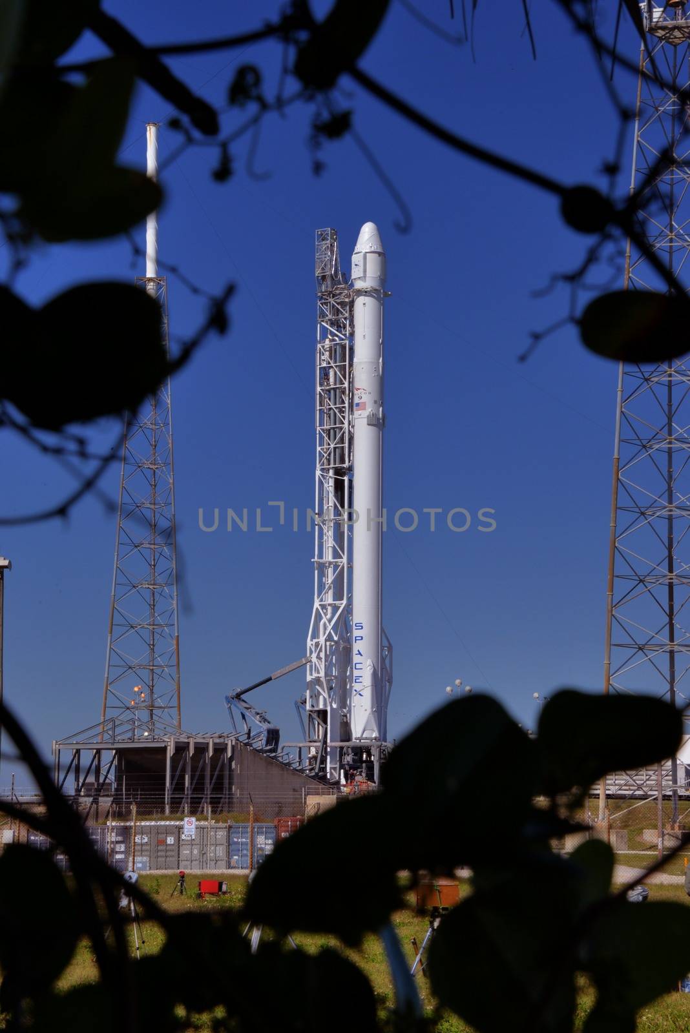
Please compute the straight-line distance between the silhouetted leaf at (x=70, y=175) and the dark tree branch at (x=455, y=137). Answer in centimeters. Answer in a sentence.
The straight-line distance between the silhouetted leaf at (x=70, y=175) and the dark tree branch at (x=455, y=137) is 30.7 cm.
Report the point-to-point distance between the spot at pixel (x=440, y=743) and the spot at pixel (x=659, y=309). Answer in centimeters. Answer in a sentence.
A string stretched from the spot at pixel (x=440, y=743) to the spot at pixel (x=659, y=309) would measure 31.7 cm.
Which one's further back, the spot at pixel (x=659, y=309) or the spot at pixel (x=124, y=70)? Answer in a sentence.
Seen from the camera, of the spot at pixel (x=659, y=309) and the spot at pixel (x=124, y=70) the further one is the spot at pixel (x=659, y=309).
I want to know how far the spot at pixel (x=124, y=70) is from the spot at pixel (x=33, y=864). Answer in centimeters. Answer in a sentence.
A straight line from the spot at pixel (x=124, y=70) to the spot at pixel (x=33, y=864) would be 45.3 cm long.
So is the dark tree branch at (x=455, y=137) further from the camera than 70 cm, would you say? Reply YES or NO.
YES
